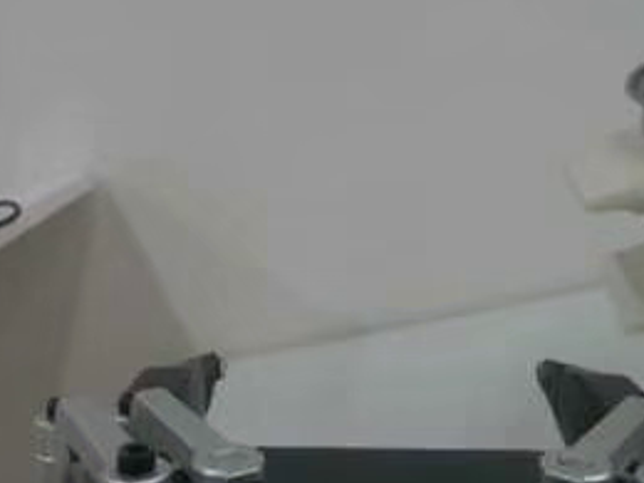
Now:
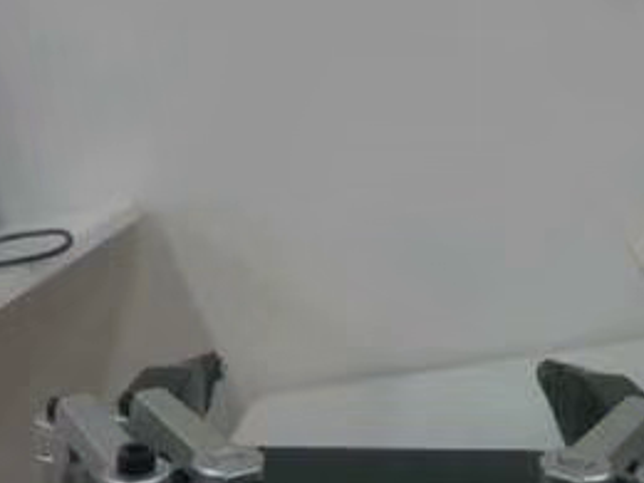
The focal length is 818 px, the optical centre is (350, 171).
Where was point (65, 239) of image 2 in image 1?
[13, 209]
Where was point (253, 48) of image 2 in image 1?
[201, 10]
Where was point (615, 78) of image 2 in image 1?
[565, 27]
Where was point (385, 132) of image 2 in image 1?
[337, 91]
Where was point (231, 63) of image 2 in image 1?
[179, 26]
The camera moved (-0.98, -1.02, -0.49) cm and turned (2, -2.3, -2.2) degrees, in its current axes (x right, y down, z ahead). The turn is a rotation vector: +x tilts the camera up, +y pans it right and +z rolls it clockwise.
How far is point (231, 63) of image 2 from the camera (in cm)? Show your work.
Match in image 1: (179, 26)
Lens distortion: small
Corrected for the turn = (179, 26) rotated by (-2, 2.3, 2.2) degrees = (219, 51)
Parallax in x = 219 - 231 = -12 px
Pixels from centre = 219 - 350 = -131 px
Depth = (focal length · move right - pixels from centre · move ahead) / parallax = (818 · (-0.98) - (-131) · (-0.49)) / (-12) = (-801.64 - 64.19) / (-12) = -865.83 / (-12) = 72.2 cm
